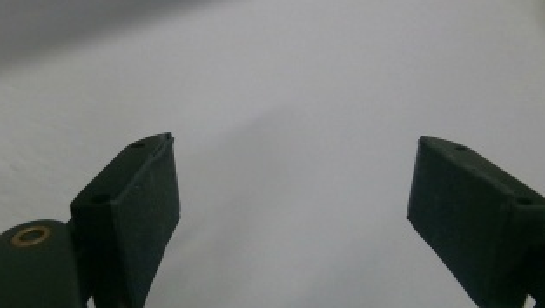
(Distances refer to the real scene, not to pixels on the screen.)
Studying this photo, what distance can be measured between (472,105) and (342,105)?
0.095 m

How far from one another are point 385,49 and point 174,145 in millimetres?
142

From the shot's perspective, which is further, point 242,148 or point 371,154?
point 371,154

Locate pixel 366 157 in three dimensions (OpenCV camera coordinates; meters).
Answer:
(0.048, 0.002, 0.193)

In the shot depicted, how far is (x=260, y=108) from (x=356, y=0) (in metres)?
0.109

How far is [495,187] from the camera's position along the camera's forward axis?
0.255 ft

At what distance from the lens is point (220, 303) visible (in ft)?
0.464

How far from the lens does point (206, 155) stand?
16.5 centimetres

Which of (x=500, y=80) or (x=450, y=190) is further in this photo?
(x=500, y=80)

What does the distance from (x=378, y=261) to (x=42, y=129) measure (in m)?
0.152

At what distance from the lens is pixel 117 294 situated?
0.076 meters

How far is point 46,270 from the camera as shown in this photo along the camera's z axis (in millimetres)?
62

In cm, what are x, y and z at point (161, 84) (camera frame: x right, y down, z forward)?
(-5.0, -3.1, 17.2)

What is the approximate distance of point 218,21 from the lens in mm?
197

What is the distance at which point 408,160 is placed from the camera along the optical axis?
202 millimetres

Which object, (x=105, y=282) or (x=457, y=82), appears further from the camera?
(x=457, y=82)

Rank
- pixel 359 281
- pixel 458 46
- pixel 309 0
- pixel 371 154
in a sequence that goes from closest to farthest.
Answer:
pixel 359 281 → pixel 371 154 → pixel 309 0 → pixel 458 46

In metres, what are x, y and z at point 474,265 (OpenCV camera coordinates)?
(0.045, 0.025, 0.083)

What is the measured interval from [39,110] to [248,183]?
8.9 cm

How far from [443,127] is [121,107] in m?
0.174

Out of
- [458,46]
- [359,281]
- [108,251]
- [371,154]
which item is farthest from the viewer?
[458,46]

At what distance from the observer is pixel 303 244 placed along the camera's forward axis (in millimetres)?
163

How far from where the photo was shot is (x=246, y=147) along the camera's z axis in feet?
0.568
